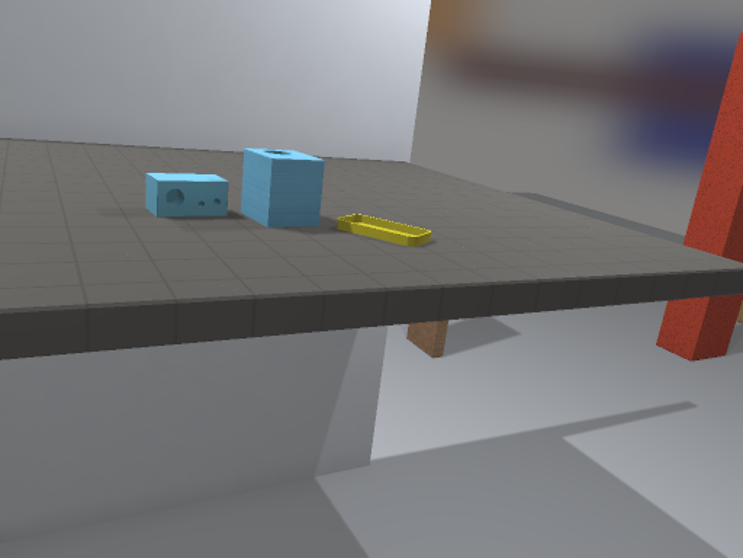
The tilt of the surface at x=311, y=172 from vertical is 0 degrees.
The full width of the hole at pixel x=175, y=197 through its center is 1.7 centimeters.
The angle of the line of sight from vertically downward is 73 degrees.
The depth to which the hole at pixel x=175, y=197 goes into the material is 1.8 centimeters.
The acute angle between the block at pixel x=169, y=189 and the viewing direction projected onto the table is 54 degrees.
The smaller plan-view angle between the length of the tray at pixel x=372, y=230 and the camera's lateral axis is 30 degrees.
